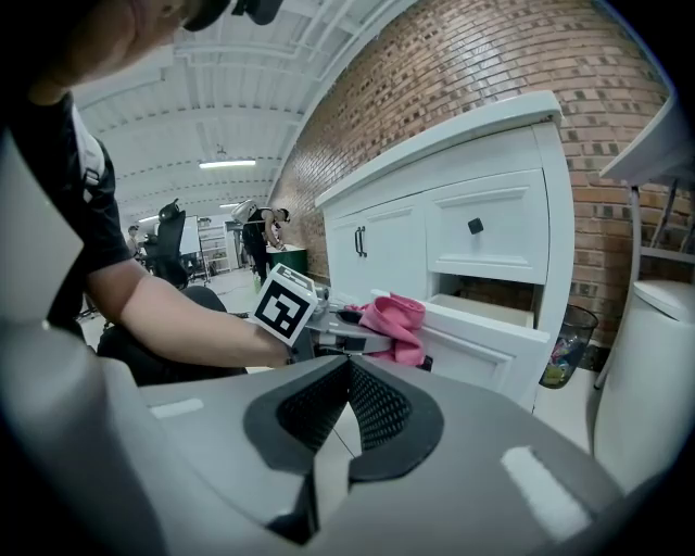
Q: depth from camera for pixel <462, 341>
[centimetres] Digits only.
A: 18.6
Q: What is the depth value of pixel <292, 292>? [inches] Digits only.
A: 6.8
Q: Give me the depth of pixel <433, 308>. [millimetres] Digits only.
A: 222
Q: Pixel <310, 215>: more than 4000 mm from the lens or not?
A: No
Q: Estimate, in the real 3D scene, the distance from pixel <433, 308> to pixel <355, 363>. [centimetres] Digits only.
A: 17.4
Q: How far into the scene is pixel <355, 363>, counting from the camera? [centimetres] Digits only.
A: 9.5
